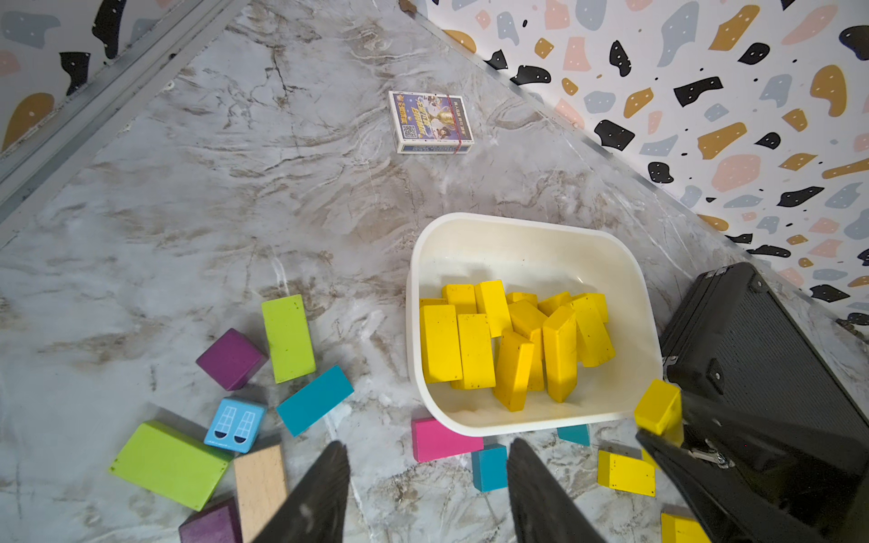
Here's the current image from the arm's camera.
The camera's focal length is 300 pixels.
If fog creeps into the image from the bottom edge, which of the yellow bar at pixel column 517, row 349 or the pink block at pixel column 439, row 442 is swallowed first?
The pink block
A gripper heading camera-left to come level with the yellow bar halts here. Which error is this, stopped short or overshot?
Overshot
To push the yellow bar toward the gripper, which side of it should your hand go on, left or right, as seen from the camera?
Right
